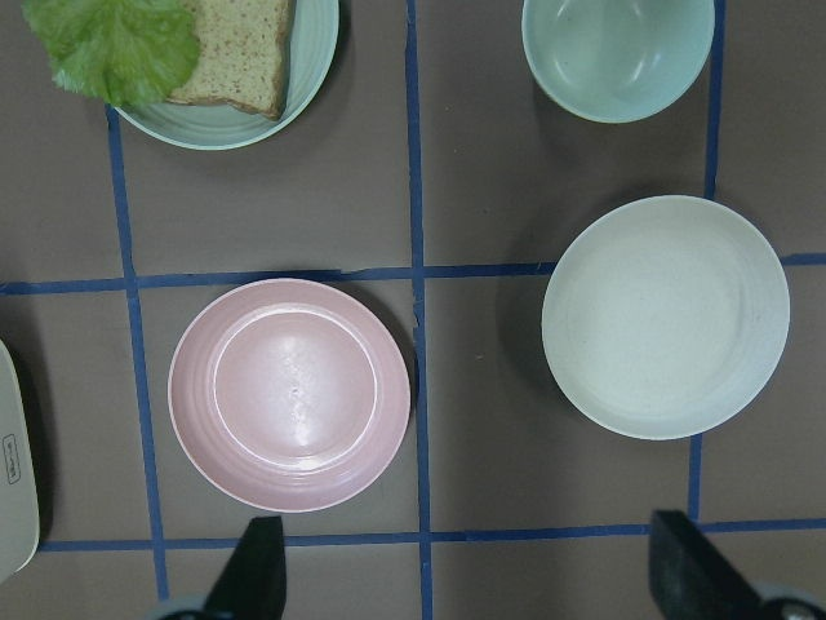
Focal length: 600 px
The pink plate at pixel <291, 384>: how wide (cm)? 20.5cm.
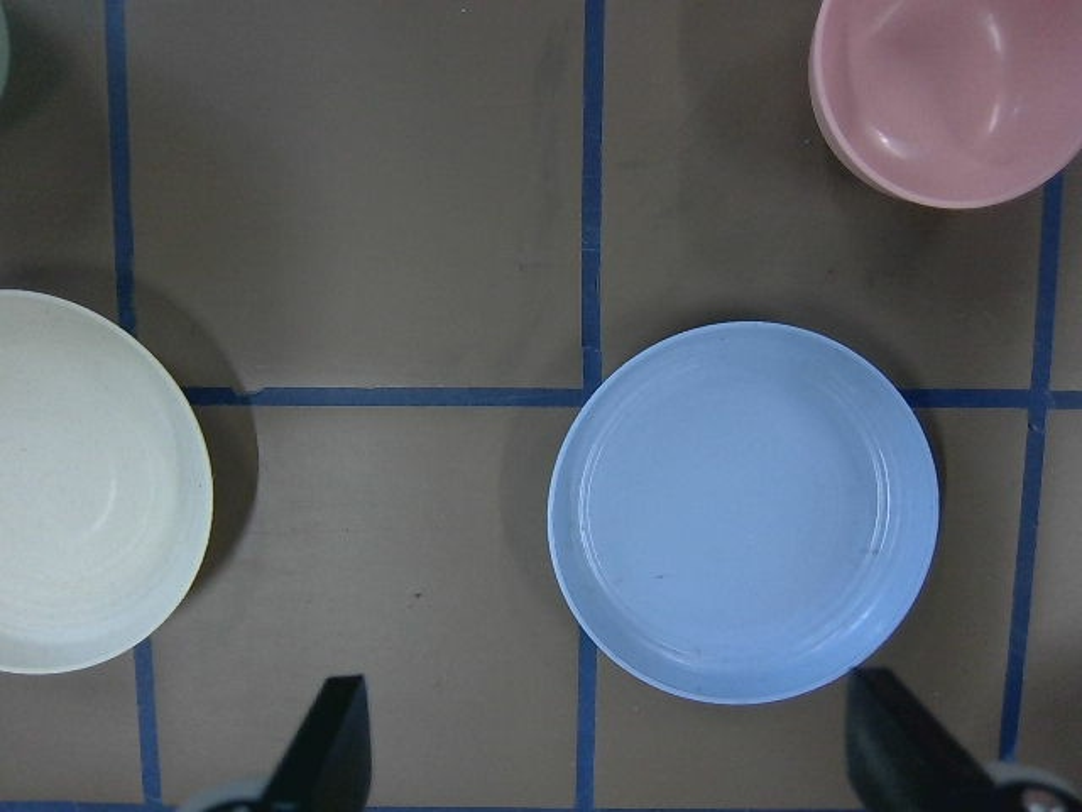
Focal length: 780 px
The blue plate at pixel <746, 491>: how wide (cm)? 20.1cm.
